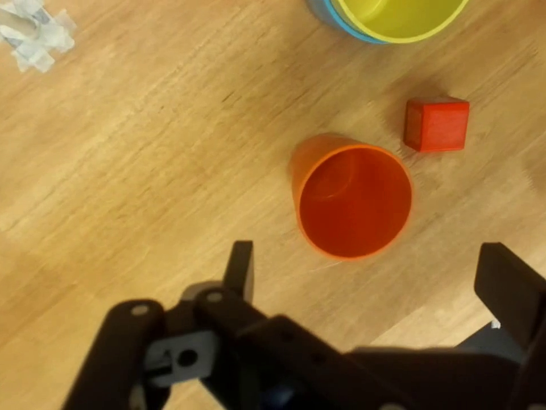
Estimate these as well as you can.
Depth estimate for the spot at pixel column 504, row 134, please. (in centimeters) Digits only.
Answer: 35.2
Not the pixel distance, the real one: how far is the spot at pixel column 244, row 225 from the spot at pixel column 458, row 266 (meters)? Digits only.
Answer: 0.213
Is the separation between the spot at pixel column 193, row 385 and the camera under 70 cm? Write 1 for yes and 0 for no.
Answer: 1
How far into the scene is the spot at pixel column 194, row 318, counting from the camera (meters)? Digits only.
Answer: 0.113
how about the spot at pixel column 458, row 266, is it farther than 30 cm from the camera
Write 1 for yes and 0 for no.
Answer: 1
